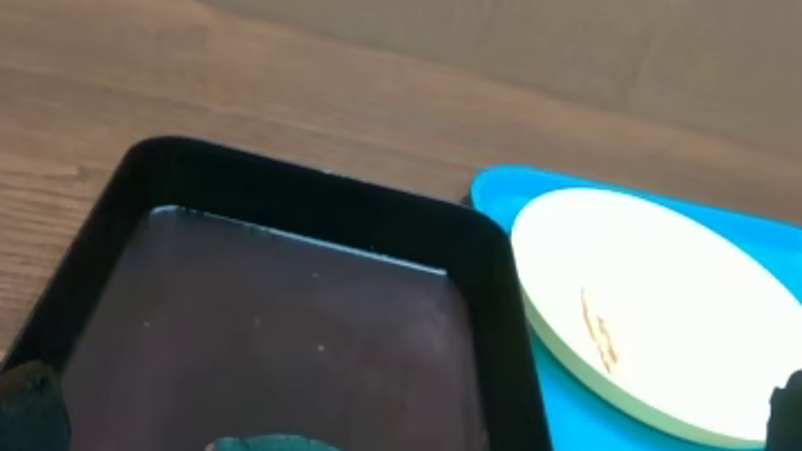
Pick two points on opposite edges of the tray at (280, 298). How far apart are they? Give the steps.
Real span ≈ 19.7 cm
Edges: (16, 342), (526, 342)
Span in the image = 526 − 16 = 510 px
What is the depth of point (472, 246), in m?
0.371
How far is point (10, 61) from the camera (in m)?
0.434
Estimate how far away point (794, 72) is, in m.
0.676
